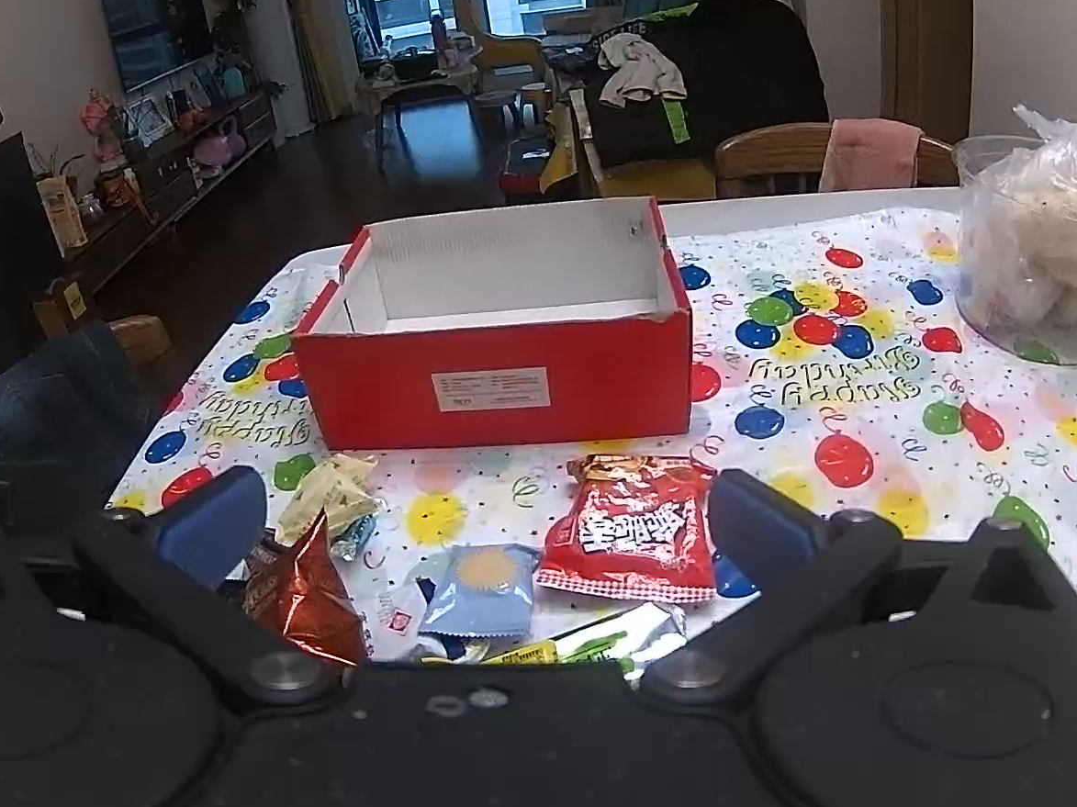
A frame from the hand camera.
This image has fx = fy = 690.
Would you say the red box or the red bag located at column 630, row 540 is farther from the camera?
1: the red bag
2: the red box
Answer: 2
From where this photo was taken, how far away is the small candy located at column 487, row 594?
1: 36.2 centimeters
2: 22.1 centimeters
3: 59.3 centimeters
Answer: 1
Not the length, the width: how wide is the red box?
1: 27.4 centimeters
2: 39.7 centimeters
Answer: 1
